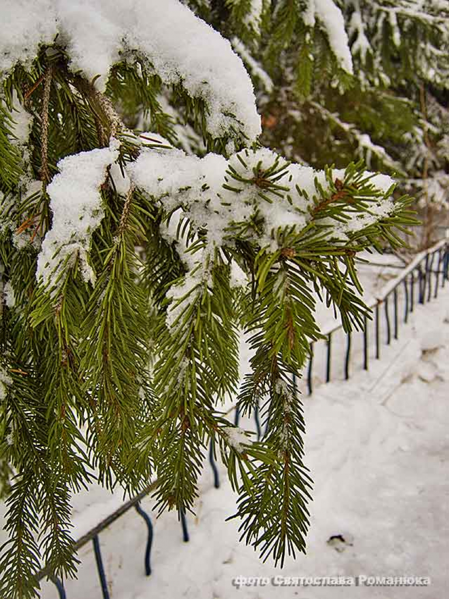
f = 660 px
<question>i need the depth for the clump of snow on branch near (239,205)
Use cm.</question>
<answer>48.2 cm or so.</answer>
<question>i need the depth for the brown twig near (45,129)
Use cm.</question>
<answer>57.9 cm or so.</answer>
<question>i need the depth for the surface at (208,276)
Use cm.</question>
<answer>49.4 cm or so.</answer>
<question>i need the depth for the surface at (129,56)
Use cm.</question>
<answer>61.0 cm or so.</answer>
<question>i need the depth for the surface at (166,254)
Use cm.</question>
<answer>65.3 cm or so.</answer>
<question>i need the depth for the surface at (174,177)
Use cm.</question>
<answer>52.8 cm or so.</answer>
